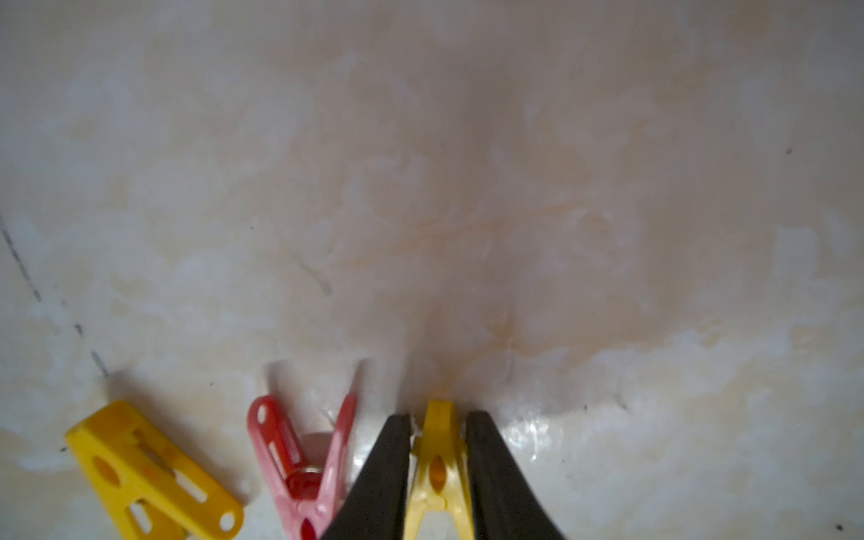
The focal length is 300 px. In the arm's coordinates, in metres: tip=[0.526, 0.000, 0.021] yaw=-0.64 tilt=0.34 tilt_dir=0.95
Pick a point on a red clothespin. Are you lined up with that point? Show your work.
Red clothespin: pixel (307, 488)
Spot straight below the gripper: (434, 439)
Offset right in the picture ≈ -0.040 m
Offset up in the picture ≈ -0.013 m
Picture right, in the arm's axes = (cos(yaw), sin(yaw)) = (cos(-0.64), sin(-0.64)) = (0.802, -0.597)
Picture up, in the arm's axes = (-sin(yaw), cos(yaw)) = (0.597, 0.802)
Move = offset right × picture right + offset up × picture up = -0.040 × (0.802, -0.597) + (-0.013) × (0.597, 0.802) = (-0.040, 0.013) m
New position = tip + move = (0.526, 0.000) + (-0.040, 0.013) = (0.486, 0.013) m
Length of the move = √((-0.040)² + 0.013²) = 0.042 m
Lined up (within 0.02 m)? 0.042 ≥ 0.02, so no
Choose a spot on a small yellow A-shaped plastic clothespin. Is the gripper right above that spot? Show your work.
Small yellow A-shaped plastic clothespin: pixel (136, 467)
Spot straight below the gripper: (434, 439)
Offset right in the picture ≈ -0.091 m
Offset up in the picture ≈ -0.005 m
Picture right, in the arm's axes = (cos(yaw), sin(yaw)) = (cos(-0.64), sin(-0.64)) = (0.802, -0.597)
Picture up, in the arm's axes = (-sin(yaw), cos(yaw)) = (0.597, 0.802)
Move = offset right × picture right + offset up × picture up = -0.091 × (0.802, -0.597) + (-0.005) × (0.597, 0.802) = (-0.076, 0.050) m
New position = tip + move = (0.526, 0.000) + (-0.076, 0.050) = (0.450, 0.050) m
Length of the move = √((-0.076)² + 0.050²) = 0.091 m
Lined up (within 0.02 m)? 0.091 ≥ 0.02, so no
